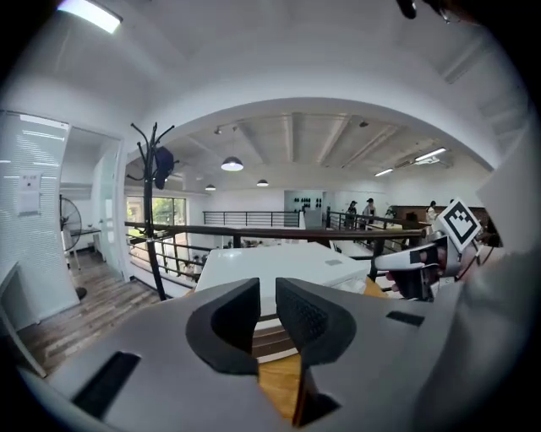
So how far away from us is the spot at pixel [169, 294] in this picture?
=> Maybe 118cm.
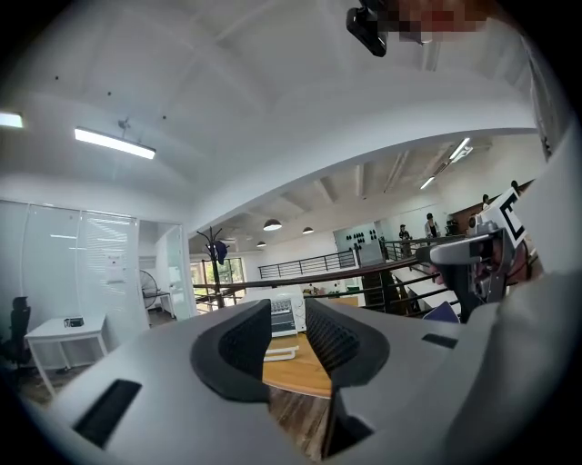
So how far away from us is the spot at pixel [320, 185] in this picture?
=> Maybe 479cm.
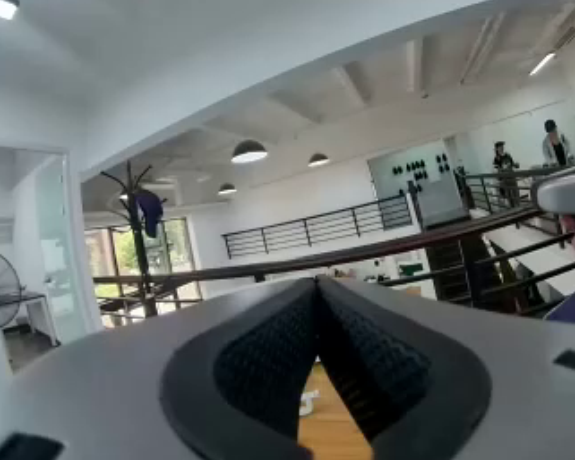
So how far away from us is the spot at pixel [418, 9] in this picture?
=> Maybe 104cm.
